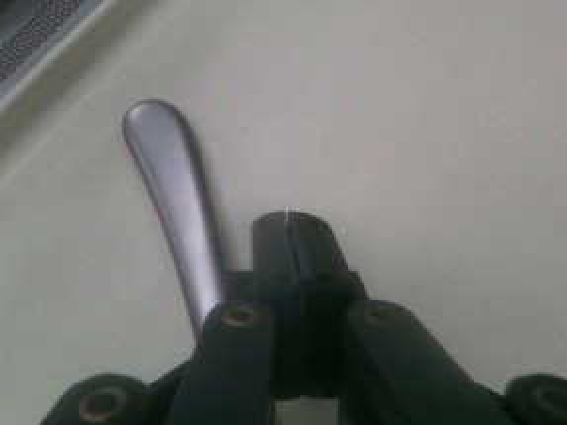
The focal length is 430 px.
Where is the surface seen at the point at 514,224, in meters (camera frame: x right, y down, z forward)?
(0.062, 0.003, 0.121)

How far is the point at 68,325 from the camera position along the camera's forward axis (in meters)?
0.108

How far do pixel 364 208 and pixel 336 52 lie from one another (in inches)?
2.04

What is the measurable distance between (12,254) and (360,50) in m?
0.120

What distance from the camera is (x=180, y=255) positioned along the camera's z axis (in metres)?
0.113

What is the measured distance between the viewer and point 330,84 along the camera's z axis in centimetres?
13.3

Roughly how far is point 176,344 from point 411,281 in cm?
6.3

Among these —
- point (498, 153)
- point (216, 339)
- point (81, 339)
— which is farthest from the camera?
point (498, 153)

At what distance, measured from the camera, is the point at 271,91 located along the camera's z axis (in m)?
0.132

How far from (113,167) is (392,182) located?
0.263ft

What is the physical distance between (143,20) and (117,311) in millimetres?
92

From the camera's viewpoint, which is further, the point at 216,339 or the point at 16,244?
the point at 16,244

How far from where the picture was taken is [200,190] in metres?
0.120

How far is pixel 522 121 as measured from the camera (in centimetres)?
13.1

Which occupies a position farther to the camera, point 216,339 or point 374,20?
point 374,20

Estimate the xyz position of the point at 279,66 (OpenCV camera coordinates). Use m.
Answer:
(-0.002, -0.045, 0.134)

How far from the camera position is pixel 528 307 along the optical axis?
11.4 cm

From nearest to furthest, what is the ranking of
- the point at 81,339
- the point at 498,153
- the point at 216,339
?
the point at 216,339 < the point at 81,339 < the point at 498,153

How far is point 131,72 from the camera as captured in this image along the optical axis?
0.132 metres

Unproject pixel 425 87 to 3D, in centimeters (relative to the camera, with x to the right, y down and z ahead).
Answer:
(4.2, -3.7, 13.4)

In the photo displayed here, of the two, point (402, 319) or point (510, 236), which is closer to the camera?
point (402, 319)

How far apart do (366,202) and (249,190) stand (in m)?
0.033

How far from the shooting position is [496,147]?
128 mm
